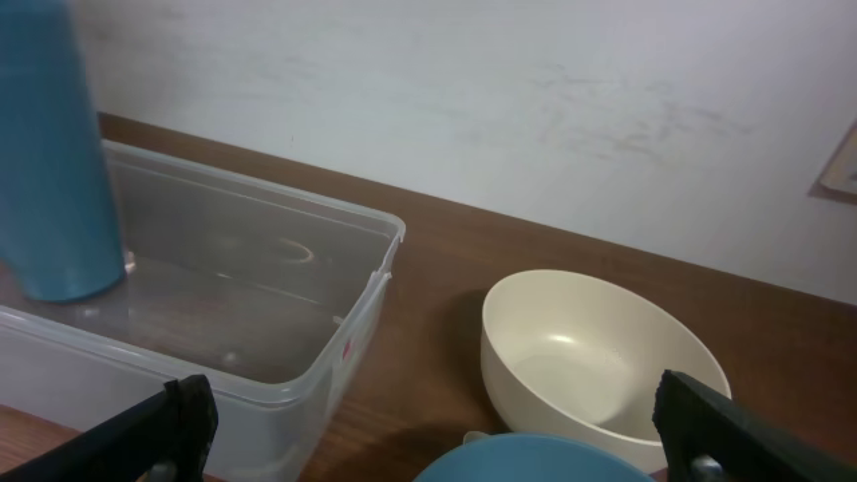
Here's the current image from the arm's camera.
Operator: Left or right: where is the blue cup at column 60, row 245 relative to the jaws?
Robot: left
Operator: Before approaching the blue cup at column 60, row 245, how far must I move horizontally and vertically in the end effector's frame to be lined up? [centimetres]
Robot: left 25.7 centimetres, down 5.8 centimetres
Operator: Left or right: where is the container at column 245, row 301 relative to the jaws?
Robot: left
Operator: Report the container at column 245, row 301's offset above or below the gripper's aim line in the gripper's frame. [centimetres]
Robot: down 13.1 centimetres
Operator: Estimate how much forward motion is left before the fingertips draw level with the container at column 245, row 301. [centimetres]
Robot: 24.1 centimetres
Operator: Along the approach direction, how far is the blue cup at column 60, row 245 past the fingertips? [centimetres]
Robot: 19.9 centimetres
